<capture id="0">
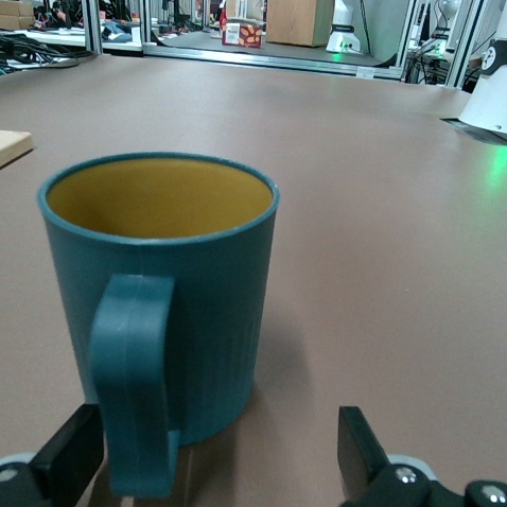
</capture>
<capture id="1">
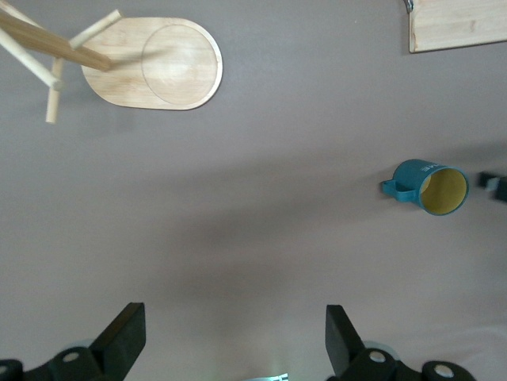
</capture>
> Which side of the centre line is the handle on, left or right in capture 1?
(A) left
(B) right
(B)
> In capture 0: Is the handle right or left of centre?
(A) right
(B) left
(B)
